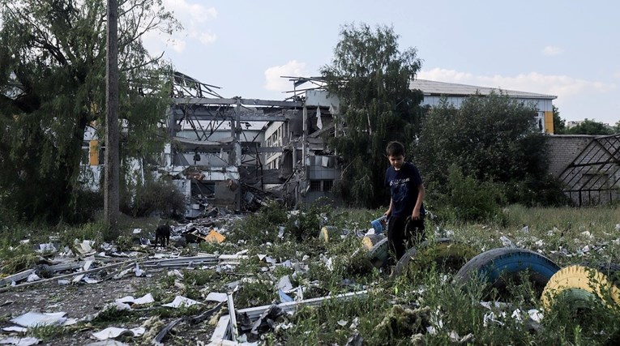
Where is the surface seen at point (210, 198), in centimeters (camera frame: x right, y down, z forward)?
(-621, 161, 3356)

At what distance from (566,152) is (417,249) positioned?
24.9 metres

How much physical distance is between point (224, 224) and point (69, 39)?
823cm

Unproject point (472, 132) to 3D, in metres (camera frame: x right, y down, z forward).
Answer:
(8.00, -1.99, 26.48)

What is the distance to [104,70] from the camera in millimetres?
17594

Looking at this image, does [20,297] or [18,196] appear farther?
[18,196]

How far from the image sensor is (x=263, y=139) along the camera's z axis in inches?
2063

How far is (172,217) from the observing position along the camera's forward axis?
26.2m

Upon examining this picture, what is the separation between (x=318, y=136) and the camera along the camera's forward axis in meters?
37.2

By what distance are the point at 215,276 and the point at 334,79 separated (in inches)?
1144

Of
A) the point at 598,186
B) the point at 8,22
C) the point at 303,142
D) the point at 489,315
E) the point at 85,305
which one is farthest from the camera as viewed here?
the point at 303,142

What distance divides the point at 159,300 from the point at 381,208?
14.1m

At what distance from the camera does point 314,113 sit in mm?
38031

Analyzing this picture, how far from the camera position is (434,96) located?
40969 mm

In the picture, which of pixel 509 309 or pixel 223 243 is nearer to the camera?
pixel 509 309

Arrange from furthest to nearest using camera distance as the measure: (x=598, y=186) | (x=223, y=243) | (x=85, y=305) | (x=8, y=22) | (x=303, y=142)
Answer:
1. (x=303, y=142)
2. (x=598, y=186)
3. (x=8, y=22)
4. (x=223, y=243)
5. (x=85, y=305)

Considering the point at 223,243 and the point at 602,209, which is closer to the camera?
the point at 223,243

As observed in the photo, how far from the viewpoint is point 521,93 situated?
42.8 m

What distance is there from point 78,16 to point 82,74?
82.8 inches

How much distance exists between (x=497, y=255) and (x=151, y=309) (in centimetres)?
329

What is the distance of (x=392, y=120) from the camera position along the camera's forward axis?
1312 inches

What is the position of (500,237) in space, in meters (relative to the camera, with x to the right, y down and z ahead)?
(3.43, 1.17, 9.71)

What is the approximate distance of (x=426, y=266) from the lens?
510 cm
